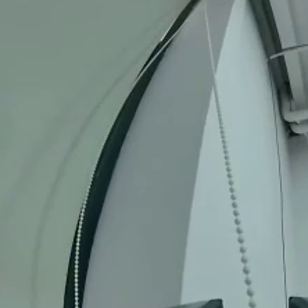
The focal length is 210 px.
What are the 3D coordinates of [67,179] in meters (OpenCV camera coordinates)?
(-0.172, 0.045, 0.443)

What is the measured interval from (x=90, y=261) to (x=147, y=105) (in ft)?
1.23

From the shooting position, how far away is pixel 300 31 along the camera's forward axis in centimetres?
126.0

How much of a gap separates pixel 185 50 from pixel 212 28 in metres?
0.12

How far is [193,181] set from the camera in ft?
1.05

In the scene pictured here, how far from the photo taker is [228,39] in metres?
0.58

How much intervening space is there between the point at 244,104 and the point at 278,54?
1.03 meters

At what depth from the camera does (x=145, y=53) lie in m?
0.68

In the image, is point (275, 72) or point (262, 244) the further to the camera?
point (275, 72)

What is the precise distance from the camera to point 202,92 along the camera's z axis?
0.45 m

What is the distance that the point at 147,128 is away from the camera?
1.638ft

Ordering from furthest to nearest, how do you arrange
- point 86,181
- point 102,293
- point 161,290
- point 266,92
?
point 266,92 > point 86,181 > point 102,293 > point 161,290

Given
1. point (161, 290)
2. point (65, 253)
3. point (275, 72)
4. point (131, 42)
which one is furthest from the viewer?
point (275, 72)

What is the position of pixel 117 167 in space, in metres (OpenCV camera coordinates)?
(-0.080, 0.028, 0.496)

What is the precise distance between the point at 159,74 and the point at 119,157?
0.29 m

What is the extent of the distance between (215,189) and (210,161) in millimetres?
50

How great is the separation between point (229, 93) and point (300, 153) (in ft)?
5.55

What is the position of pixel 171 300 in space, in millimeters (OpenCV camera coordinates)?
(7, 184, 238)

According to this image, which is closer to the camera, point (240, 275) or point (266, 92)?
point (240, 275)

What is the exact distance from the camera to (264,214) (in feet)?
1.95

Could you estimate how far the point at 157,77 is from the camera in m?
0.64

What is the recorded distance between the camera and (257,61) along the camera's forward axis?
1.03 metres

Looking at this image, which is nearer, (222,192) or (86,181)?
(222,192)
